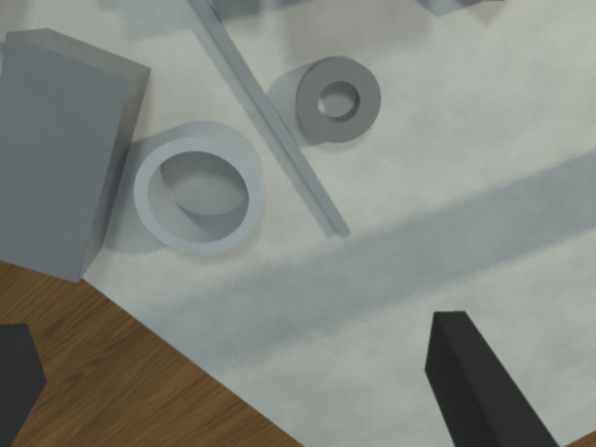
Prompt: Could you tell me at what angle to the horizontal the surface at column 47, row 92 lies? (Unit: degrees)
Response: About 0 degrees

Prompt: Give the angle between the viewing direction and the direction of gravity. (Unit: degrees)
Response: About 28 degrees

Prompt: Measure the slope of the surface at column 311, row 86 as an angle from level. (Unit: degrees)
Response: About 0 degrees

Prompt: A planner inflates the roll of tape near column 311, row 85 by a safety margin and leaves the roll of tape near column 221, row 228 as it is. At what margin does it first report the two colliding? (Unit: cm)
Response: About 5cm

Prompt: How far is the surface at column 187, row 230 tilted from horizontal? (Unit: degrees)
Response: About 90 degrees

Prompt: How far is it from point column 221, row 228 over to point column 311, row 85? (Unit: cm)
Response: About 14cm

